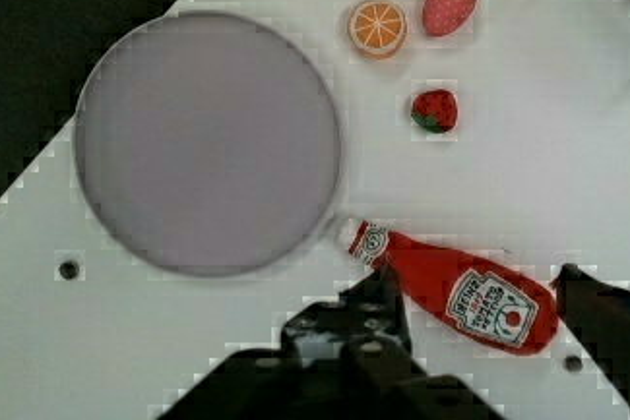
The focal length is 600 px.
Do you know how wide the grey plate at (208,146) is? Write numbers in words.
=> nine inches
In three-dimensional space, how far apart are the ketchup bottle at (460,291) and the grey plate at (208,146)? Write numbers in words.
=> eleven inches
